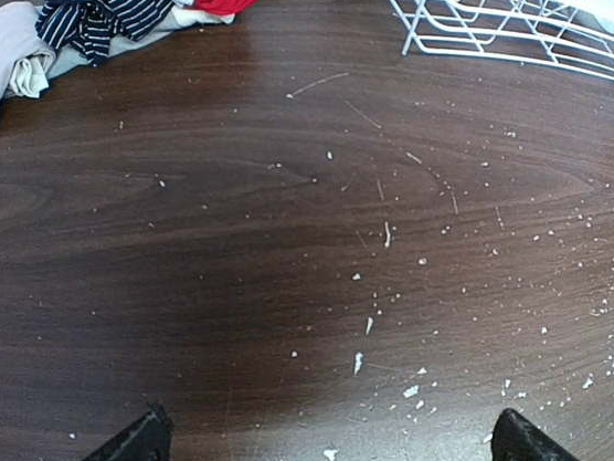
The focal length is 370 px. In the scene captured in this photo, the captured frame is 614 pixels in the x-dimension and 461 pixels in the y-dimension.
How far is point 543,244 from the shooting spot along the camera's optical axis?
245 millimetres

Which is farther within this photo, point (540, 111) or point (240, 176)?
point (540, 111)

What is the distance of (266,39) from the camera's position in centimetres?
26.9

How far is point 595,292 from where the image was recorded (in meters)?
0.240

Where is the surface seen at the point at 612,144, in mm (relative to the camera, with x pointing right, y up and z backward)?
(333, 99, -305)

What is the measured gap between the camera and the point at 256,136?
0.238m

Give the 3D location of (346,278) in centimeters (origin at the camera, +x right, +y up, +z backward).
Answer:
(2.3, -2.8, -21.5)

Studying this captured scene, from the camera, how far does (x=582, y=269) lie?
245 mm

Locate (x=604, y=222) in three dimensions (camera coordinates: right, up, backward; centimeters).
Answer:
(27.2, 1.0, -26.5)

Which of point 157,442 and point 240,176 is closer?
point 157,442

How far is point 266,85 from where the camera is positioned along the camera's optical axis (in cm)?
25.3

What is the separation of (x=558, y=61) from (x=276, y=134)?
34.7 cm

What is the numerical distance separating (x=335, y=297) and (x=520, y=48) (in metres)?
0.338

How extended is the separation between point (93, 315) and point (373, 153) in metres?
0.205

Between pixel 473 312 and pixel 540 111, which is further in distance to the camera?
pixel 540 111

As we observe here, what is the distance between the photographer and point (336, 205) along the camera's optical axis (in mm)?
230

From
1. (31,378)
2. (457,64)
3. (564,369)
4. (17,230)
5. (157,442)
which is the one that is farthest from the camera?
(457,64)

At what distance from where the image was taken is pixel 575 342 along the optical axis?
0.733 ft

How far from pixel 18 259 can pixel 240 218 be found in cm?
15.0

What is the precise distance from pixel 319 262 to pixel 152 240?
3.91 inches

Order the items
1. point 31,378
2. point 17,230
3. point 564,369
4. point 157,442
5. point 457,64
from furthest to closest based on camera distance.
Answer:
point 457,64 → point 564,369 → point 17,230 → point 31,378 → point 157,442

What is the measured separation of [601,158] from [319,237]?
31.0 cm

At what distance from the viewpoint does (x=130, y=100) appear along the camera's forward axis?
23.5cm
